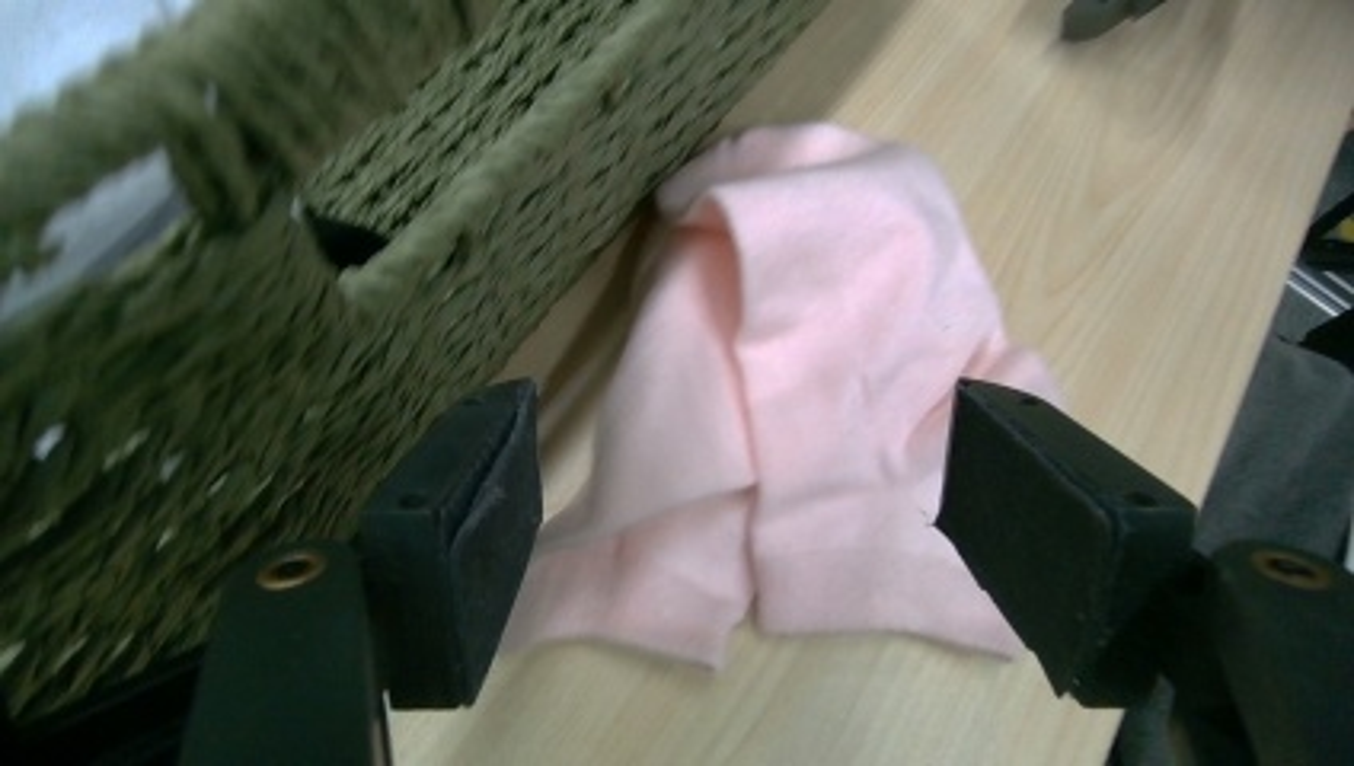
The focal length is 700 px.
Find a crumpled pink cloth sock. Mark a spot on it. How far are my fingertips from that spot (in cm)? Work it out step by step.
Where the fingertips would meet: at (736, 429), depth: about 11.4 cm
Crumpled pink cloth sock: at (815, 397), depth: about 18.3 cm
Forward = object depth - fingertip depth = 18.3 - 11.4 = 6.9 cm
Right of the fingertips: about 2.7 cm
Down from the fingertips: about -0.4 cm
Straight-line distance = sqrt(forward^2 + right^2 + down^2) = sqrt(6.9^2 + 2.7^2 + (-0.4)^2) = 7.4 cm
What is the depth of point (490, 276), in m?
0.127
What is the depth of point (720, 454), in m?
0.176
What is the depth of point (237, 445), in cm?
9.1
